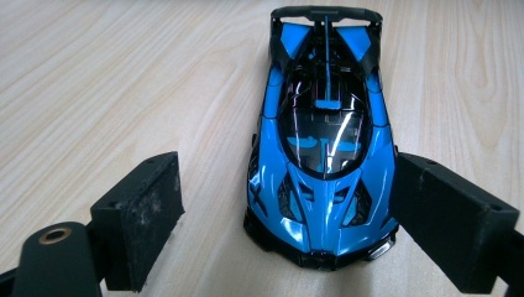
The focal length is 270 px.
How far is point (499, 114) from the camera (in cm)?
15.7
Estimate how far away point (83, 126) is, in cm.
16.1
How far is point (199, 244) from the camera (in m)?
0.121
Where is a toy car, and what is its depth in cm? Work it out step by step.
Location: (320, 170)
Opposite edges: (253, 137), (391, 137)
Span in pixels = 391 - 253 = 138 px
Actual span ≈ 5.4 cm
Depth = focal length * actual span / span in pixels = 270 * 5.4 / 138 = 10.6 cm
